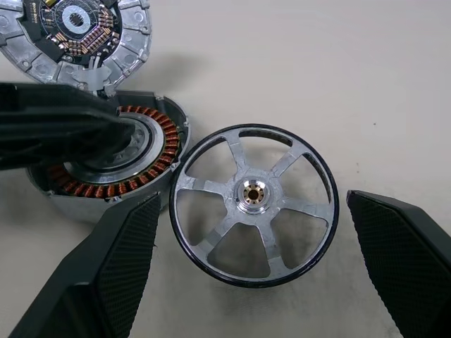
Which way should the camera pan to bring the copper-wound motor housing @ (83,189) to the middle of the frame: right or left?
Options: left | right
left

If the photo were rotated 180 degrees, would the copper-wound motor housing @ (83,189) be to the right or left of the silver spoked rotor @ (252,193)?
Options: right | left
right

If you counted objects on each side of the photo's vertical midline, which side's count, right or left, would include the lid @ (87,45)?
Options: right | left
left

